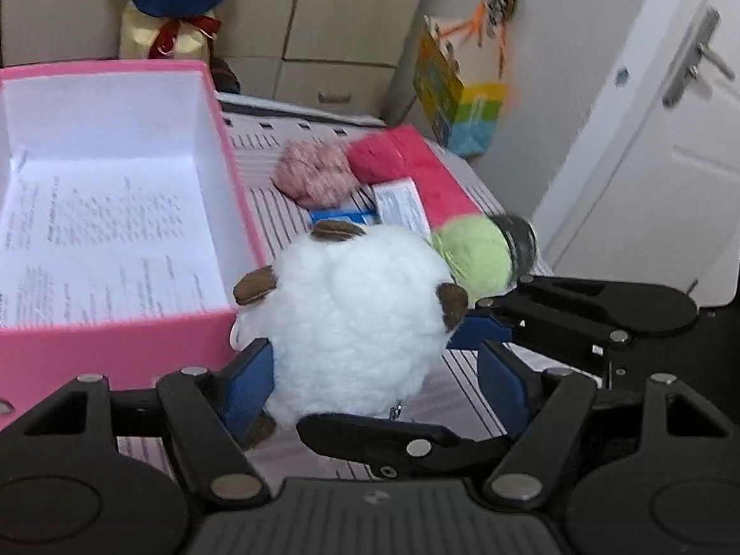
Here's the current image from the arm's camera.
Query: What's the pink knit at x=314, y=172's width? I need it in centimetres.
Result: It measures about 8.6 centimetres.
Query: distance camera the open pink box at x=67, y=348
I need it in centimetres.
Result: Maybe 19.1 centimetres.
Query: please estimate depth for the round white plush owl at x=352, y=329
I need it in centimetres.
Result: Depth: 14.4 centimetres.
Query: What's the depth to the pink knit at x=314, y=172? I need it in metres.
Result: Roughly 0.468 metres.
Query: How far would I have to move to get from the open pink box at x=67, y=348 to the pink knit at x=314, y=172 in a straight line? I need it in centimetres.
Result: Best guess: 31.4 centimetres.
